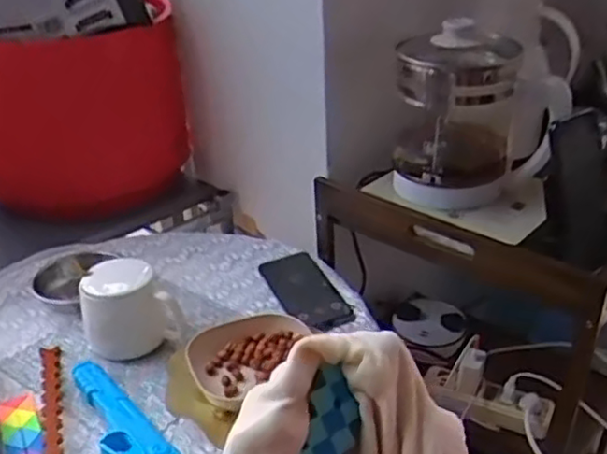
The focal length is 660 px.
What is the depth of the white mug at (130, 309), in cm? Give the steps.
Endpoints: (128, 257), (128, 361)
Actual size ≈ 12.4 cm
Size in pixels = 361 − 257 = 104 px
Distance from the camera = focal length × actual size / size in pixels = 660 × 12.4 / 104 = 78.7 cm
